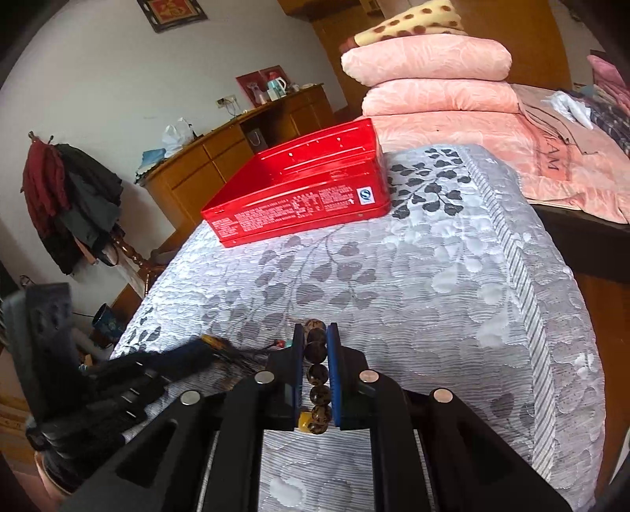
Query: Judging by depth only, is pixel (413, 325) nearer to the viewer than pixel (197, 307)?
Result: yes
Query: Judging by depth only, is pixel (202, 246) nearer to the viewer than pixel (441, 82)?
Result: yes
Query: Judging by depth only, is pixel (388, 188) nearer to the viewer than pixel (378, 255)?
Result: no
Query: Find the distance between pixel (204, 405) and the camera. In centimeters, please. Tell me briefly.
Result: Estimated at 6.2 cm.
